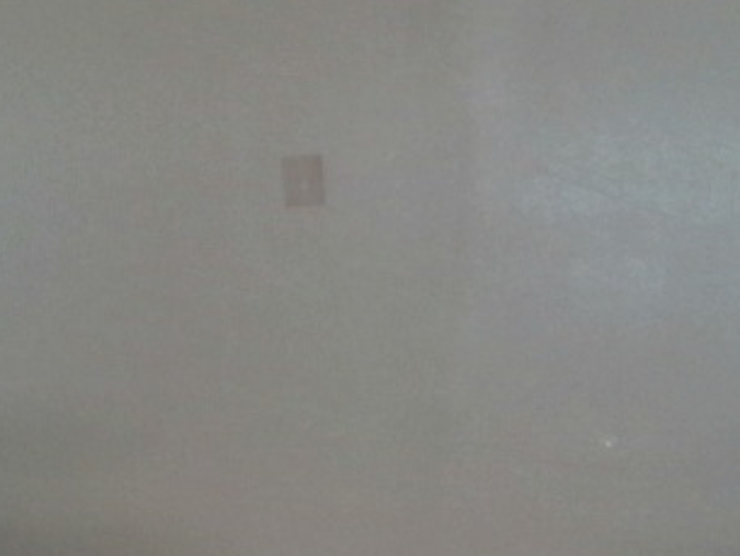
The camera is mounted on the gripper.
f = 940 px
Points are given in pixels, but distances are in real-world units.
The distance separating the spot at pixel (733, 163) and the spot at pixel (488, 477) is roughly 9.6 inches.
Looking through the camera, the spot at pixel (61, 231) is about 21.6 inches away.
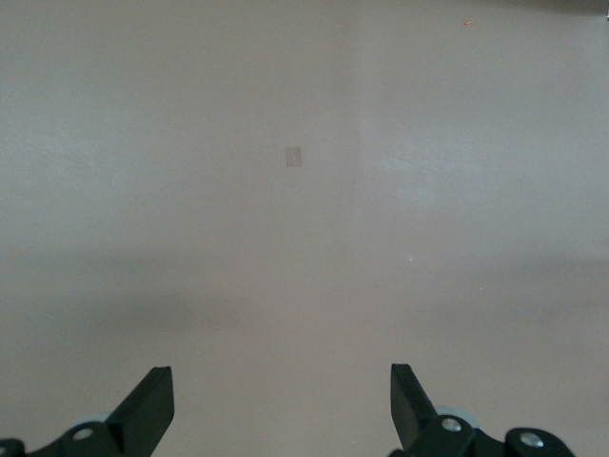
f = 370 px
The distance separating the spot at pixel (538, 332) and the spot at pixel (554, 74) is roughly 16.6 inches.
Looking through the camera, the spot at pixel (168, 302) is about 22.3 inches away.
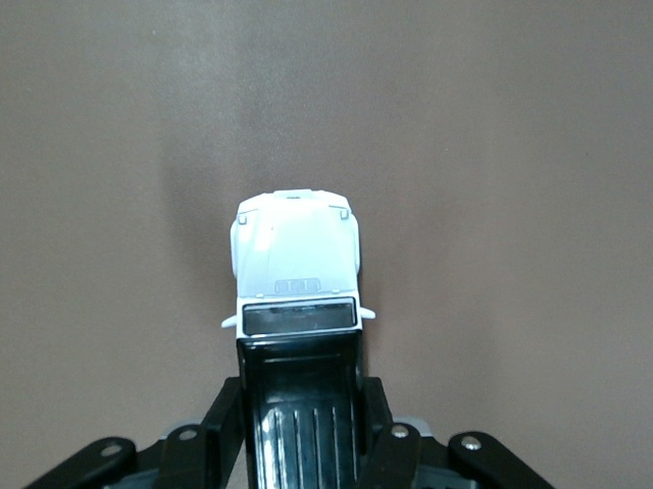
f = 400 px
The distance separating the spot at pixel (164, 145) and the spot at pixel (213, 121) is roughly 0.9 inches.
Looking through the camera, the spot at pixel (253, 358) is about 5.3 inches away.
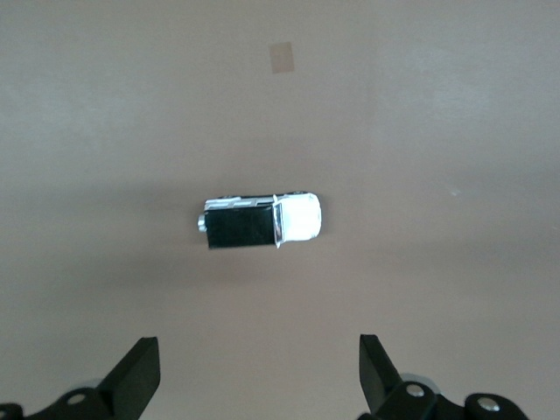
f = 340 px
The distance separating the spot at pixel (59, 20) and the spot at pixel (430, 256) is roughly 19.0 inches.
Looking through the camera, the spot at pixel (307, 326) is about 16.8 inches away.
